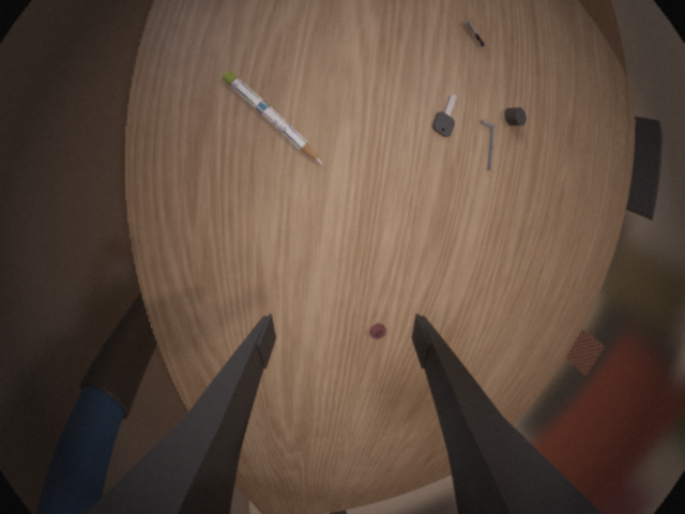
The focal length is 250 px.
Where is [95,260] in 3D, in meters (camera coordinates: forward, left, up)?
(0.309, 0.465, -0.007)

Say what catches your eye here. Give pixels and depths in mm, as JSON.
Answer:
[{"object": "nut", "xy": [378, 333], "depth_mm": 272}, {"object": "cap", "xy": [515, 117], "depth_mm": 195}, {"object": "pencil", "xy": [269, 114], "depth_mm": 158}, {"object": "bolt", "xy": [474, 33], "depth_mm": 158}, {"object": "hex key", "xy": [490, 142], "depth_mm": 215}]

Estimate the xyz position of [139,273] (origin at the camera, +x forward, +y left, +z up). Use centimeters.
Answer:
(18.1, 19.0, -1.6)

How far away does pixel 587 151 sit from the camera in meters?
0.267

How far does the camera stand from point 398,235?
0.233 m

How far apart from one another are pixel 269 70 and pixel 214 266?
0.554 ft

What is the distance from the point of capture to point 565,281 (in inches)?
14.87

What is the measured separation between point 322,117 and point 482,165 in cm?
17.2

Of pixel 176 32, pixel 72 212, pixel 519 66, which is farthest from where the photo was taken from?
pixel 72 212

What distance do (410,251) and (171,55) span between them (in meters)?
0.284

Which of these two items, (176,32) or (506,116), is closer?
(176,32)

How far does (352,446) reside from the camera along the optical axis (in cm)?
38.8

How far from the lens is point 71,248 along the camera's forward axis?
0.236 m

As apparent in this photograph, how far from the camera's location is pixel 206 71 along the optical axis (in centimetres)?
13.6

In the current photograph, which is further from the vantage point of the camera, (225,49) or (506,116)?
(506,116)

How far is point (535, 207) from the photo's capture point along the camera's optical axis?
0.889 ft

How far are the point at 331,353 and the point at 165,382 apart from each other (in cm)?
66.3

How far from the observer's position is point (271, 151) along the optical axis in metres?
0.177
